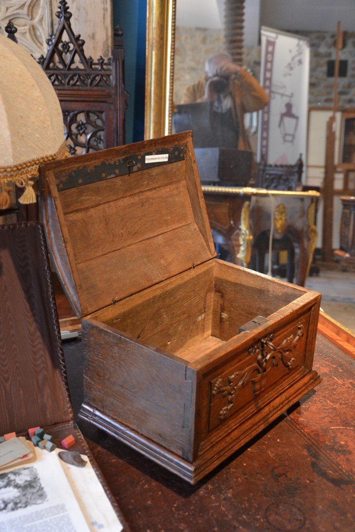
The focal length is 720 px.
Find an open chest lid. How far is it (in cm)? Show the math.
Position in the image: (124, 219)
Endpoints: (57, 270), (196, 166)
Span in the image = √((196 − 57)² + (270 − 166)²) = 174 px
True span ≈ 37.6 cm
Distance from the camera = focal length × true span ÷ span in the image = 720 × 37.6 ÷ 174 = 155.6 cm
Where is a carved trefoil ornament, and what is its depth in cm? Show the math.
Position in the image: (258, 367)
Endpoints: (219, 412), (303, 329)
Span in the image = √((303 − 219)² + (412 − 329)²) = 118 px
True span ≈ 23.3 cm
Distance from the camera = focal length × true span ÷ span in the image = 720 × 23.3 ÷ 118 = 142.2 cm
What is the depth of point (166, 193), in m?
1.69
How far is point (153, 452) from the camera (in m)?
1.35
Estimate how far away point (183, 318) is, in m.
1.70
